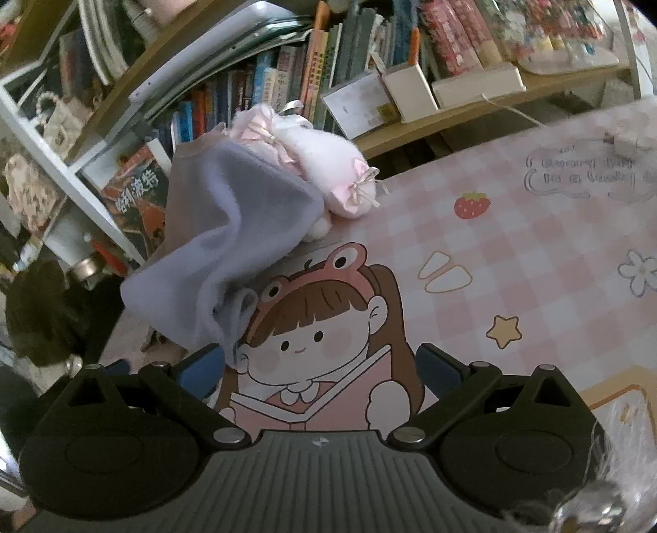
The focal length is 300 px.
How far from the camera would you say the surface at (365, 277) is, in mm? Answer in a sentence.
Answer: From the lens, the surface at (365, 277) is about 289 mm away.
Depth of the surface at (79, 153) from the viewer, in mm? Answer in a sentence.
Answer: The range from the camera to the surface at (79, 153) is 410 mm.
At what distance from the camera does the surface at (348, 494) appear, in mm? Answer in a sentence.
Answer: Seen from the camera, the surface at (348, 494) lies at a depth of 41 mm.
How long would a straight line from the surface at (139, 176) to the surface at (175, 114) be, in mm? Answer in a sentence.
Answer: The Euclidean distance from the surface at (139, 176) to the surface at (175, 114) measures 120 mm.
At what distance from the camera does the surface at (216, 249) appear, in mm? Answer in a sentence.
Answer: The depth of the surface at (216, 249) is 343 mm.
does the surface at (184, 376) sit closer to the lens than the surface at (139, 176) does
(yes/no)
Answer: yes
How far back from the lens is the surface at (175, 114), in mm? Answer in a sentence.
Answer: From where the picture was taken, the surface at (175, 114) is about 421 mm away.
